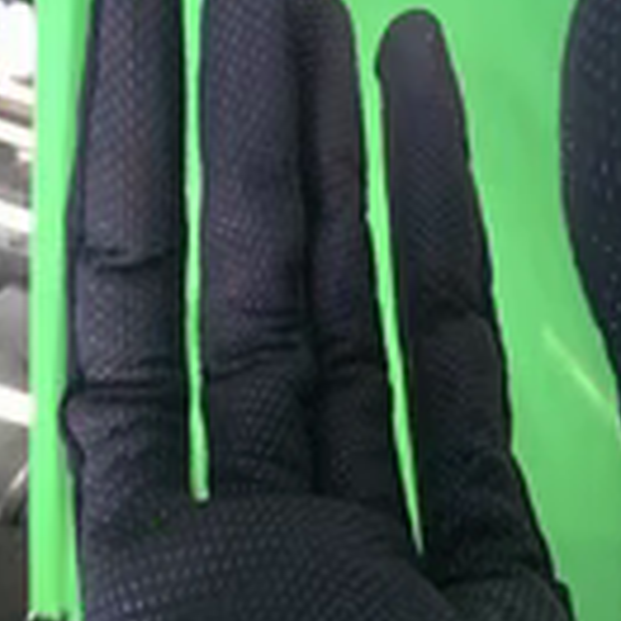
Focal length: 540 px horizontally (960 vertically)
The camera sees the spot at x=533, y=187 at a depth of 1.10 m.
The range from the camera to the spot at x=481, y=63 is 1.06 m.
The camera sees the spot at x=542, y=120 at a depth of 1.08 m.
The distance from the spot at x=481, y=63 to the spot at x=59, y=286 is 1.01 m.
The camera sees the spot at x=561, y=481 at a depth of 1.22 m.
